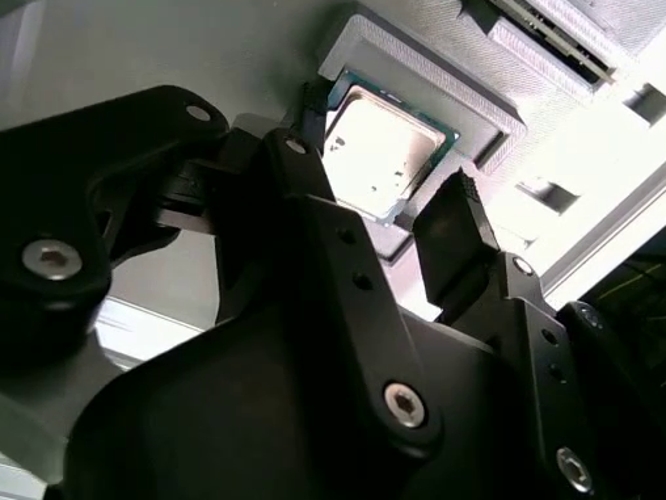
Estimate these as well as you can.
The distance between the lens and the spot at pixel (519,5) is 10.6 centimeters.
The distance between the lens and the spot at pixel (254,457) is 6.3 centimeters.
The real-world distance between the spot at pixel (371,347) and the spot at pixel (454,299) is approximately 6.5 centimeters.
